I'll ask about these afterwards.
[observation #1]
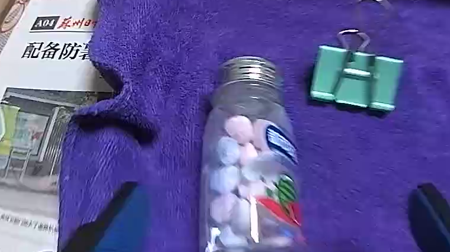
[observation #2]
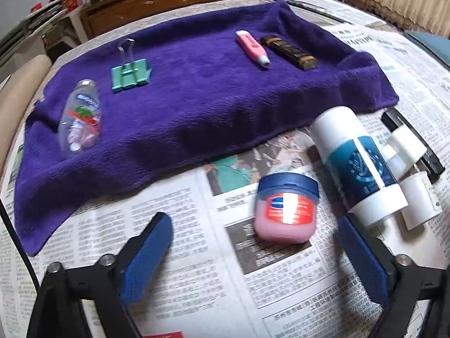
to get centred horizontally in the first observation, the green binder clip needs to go left.
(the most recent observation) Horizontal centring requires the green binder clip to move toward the right.
